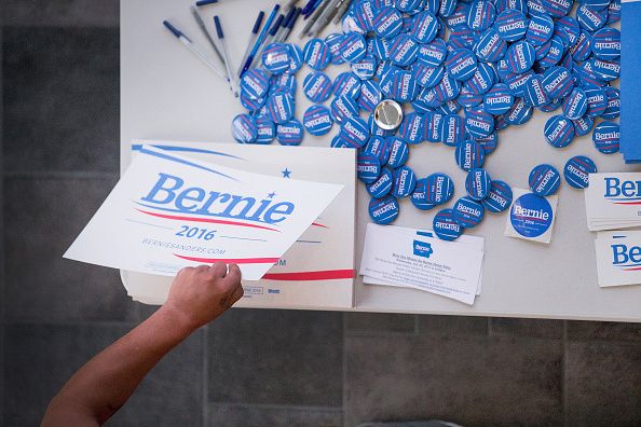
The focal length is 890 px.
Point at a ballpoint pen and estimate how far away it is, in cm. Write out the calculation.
Pixel: (226, 55)
Opposite edges: (216, 15), (236, 96)
Size in pixels = sqrt((236 - 216)**2 + (96 - 15)**2) = 83 px
True size ~ 14.5 cm
Distance from the camera = focal length * true size / size in pixels = 890 * 14.5 / 83 = 155.5 cm
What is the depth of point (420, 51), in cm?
152.3
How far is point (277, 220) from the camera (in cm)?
141.0
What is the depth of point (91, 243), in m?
1.401
